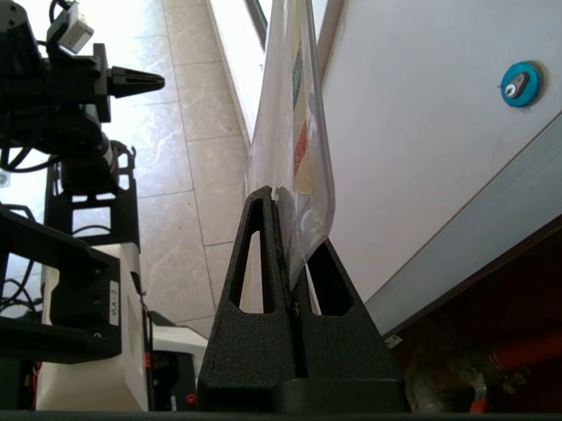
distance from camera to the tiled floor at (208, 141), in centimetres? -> About 197.1 centimetres from the camera.
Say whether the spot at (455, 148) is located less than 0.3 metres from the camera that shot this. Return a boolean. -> False
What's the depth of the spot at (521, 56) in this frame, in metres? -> Depth: 0.454 metres.
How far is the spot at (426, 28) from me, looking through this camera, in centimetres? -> Estimated at 59.9 centimetres.
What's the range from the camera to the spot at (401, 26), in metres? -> I'd say 0.654 metres.
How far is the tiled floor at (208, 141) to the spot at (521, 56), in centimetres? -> Close to 166.4 centimetres.
